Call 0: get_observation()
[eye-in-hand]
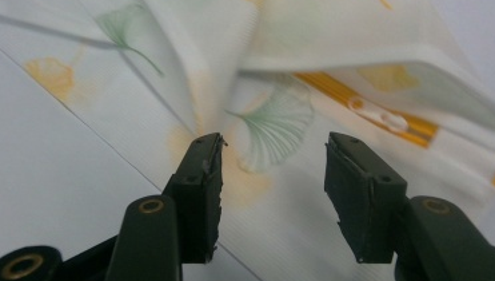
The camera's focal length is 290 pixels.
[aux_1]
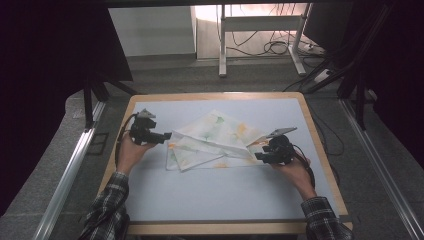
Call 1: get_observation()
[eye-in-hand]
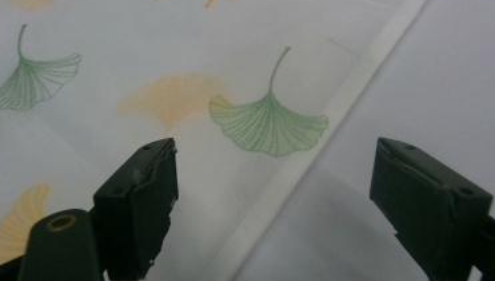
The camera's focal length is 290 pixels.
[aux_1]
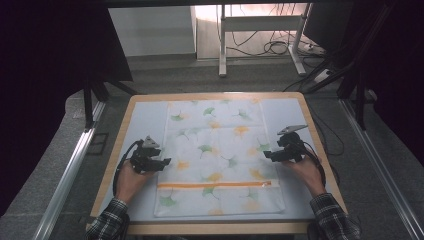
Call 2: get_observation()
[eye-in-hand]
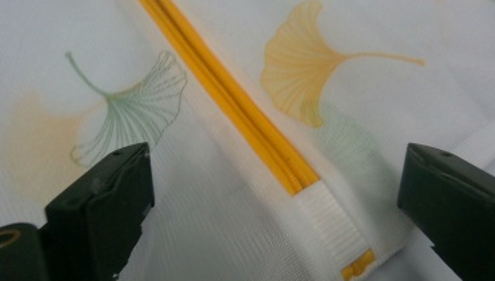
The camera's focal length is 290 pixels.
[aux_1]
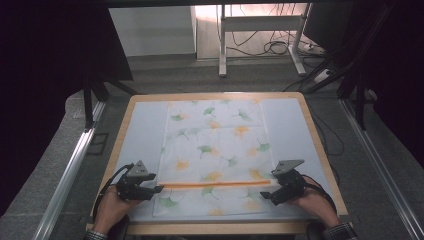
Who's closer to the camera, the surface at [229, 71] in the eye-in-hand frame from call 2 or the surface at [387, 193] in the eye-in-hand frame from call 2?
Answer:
It looks like the surface at [387, 193] in the eye-in-hand frame from call 2 is nearer.
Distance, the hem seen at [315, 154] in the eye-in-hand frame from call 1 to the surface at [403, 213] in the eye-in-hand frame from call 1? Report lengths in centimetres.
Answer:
Straight line: 5.5 cm.
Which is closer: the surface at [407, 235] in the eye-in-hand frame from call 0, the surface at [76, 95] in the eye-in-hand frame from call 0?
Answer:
The surface at [407, 235] in the eye-in-hand frame from call 0 is in front.
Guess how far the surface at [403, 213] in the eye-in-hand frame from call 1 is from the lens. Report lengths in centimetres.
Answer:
Its depth is about 8.0 cm.
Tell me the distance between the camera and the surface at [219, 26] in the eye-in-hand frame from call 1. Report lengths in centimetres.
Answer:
That's 16.2 cm.
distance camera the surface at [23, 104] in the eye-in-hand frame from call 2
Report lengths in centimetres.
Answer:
10.5 cm, roughly.
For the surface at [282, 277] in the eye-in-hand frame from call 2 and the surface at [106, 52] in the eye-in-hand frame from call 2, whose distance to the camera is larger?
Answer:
The surface at [106, 52] in the eye-in-hand frame from call 2 is the farther one.
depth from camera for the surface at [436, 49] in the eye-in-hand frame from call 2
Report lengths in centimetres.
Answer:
About 12.0 cm.
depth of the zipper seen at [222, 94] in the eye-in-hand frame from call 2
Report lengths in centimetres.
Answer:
Around 10.1 cm.
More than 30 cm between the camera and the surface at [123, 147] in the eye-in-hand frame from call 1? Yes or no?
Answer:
no
